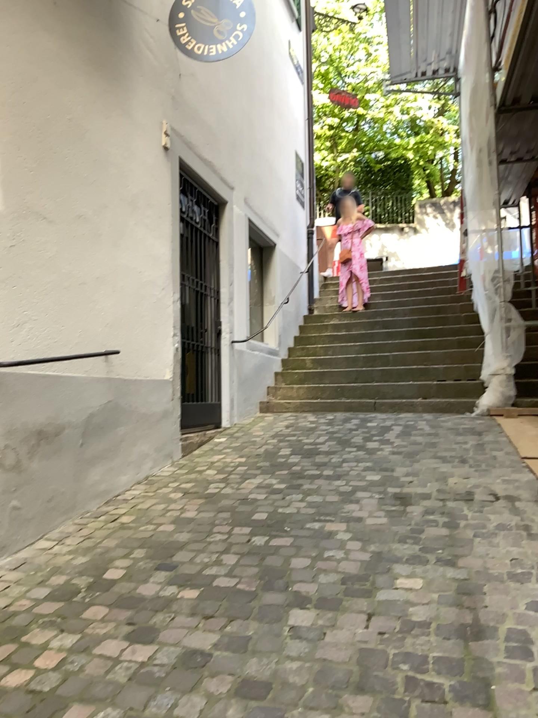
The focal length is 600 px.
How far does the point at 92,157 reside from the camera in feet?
11.3

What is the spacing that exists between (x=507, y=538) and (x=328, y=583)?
85 cm

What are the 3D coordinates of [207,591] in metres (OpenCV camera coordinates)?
(-0.23, 0.86, 2.20)

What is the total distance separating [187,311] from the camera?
498 centimetres

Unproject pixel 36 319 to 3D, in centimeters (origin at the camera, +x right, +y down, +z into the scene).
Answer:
(-114, -18, 294)

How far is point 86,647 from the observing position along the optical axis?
6.16 feet

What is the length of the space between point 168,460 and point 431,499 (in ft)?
6.25

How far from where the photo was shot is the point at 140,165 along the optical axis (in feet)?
13.2

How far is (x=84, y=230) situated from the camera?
335 centimetres

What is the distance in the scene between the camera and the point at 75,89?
3305 mm

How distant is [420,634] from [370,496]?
4.49ft

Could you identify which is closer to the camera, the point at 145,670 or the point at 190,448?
the point at 145,670

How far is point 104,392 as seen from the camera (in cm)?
351

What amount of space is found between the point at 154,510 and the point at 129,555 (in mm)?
606

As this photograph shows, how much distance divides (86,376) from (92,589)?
4.45 feet

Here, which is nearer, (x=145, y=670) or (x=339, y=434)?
(x=145, y=670)

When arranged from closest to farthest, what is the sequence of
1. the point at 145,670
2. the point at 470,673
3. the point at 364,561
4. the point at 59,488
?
the point at 470,673 < the point at 145,670 < the point at 364,561 < the point at 59,488

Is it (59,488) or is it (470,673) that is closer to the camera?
(470,673)

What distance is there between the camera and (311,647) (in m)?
1.79

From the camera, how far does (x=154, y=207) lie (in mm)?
4188

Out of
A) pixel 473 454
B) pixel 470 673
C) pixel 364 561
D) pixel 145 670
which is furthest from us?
pixel 473 454

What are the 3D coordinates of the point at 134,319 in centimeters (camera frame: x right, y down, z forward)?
(-88, -24, 388)

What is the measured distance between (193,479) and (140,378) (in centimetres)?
75
